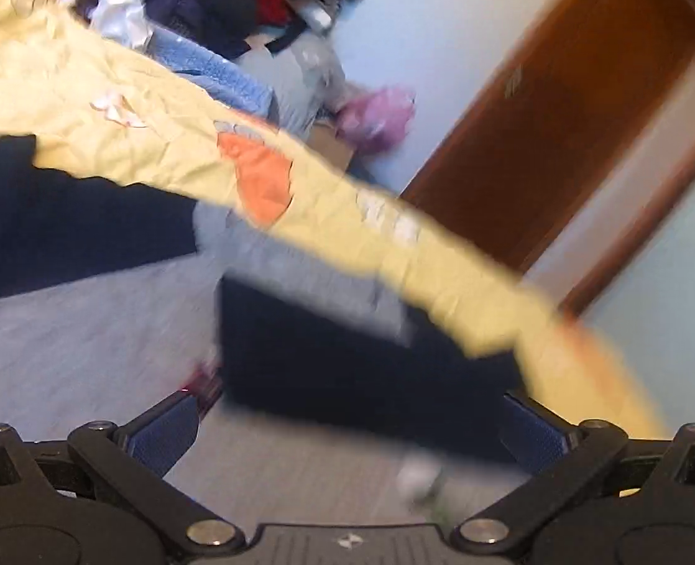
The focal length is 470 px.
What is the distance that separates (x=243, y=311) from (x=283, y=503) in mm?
138

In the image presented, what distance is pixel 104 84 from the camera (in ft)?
1.286

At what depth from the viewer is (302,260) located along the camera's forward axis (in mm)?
403

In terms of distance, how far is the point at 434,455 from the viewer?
30.9 cm

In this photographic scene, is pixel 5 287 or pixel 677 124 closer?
pixel 5 287

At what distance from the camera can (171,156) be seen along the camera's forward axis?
0.376 m

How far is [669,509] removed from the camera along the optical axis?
2.12 inches

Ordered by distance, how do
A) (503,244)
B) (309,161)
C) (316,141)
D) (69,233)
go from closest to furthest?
(69,233) → (309,161) → (316,141) → (503,244)

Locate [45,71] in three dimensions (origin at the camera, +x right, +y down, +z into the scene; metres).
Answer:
(-0.295, -0.206, 0.349)

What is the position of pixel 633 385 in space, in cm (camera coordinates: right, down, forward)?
(81.0, 29.0, 111.4)

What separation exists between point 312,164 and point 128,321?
39.0 centimetres

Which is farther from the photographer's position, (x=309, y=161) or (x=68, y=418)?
(x=309, y=161)

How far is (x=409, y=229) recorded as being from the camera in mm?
609

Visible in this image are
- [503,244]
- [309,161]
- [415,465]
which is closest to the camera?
[415,465]

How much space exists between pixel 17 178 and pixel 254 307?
18.6 cm

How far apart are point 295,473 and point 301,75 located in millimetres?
1633

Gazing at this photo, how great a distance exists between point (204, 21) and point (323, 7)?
21.72 inches

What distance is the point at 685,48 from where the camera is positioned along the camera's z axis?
6.146 feet

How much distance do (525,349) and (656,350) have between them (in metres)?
0.840

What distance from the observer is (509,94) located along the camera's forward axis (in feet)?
6.893

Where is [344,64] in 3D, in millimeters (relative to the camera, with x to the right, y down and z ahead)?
(-14, -1045, 2057)

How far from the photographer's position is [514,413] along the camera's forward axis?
118 mm

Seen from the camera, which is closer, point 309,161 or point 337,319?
point 337,319
